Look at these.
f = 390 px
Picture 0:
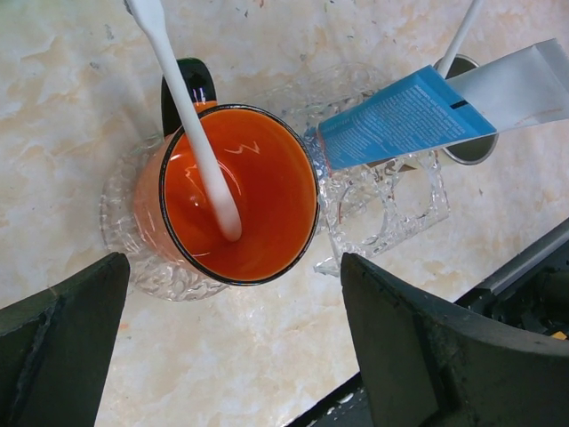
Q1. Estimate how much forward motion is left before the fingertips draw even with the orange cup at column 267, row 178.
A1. Roughly 82 millimeters ahead of the tips.

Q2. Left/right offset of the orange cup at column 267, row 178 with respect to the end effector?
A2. My estimate is 21 millimeters right.

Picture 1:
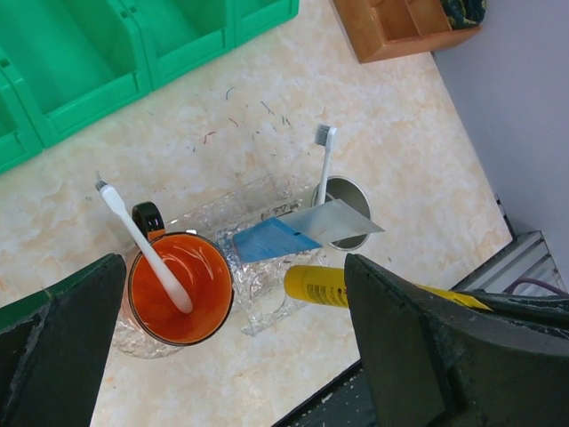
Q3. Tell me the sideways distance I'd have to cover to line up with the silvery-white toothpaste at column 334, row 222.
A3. Close to 73 millimeters right.

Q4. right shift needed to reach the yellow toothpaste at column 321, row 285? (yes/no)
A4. yes

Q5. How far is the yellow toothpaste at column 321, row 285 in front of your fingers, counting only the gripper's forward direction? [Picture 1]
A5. Close to 55 millimeters.

